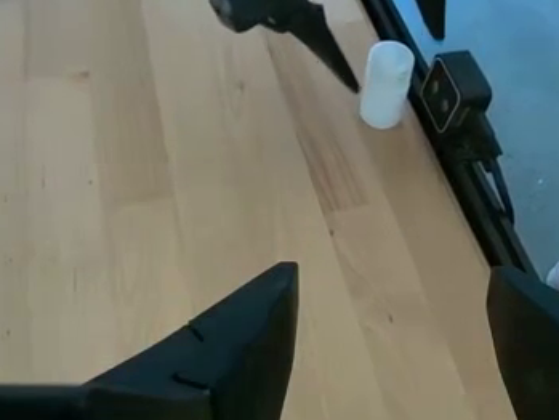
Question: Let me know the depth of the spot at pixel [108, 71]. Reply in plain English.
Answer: Depth: 16.8 in.

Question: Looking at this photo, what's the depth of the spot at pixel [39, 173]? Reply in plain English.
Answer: It's 15.0 in away.

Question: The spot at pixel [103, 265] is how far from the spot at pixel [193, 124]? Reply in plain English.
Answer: Just about 4.8 in.

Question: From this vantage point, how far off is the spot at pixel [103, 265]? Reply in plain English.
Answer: It's 13.5 in away.

